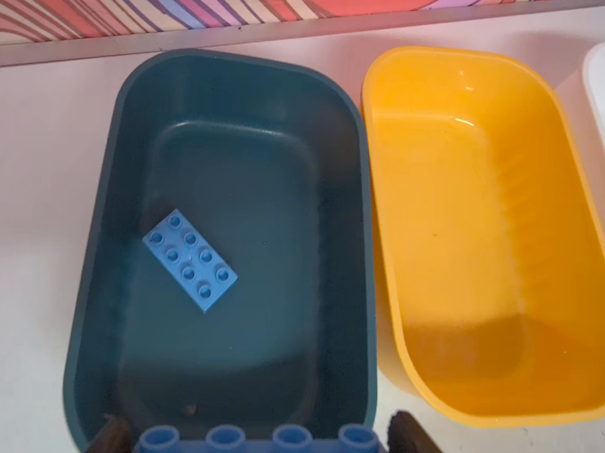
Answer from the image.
[request] Would the dark teal container near x=95, y=271 be left of centre in a horizontally flipped copy of this image?
1. no 2. yes
[reply] 1
[request] If the camera were level and pointing due north, would the flat blue brick near x=191, y=259 be toward the east or west?
1. west 2. east
[reply] 1
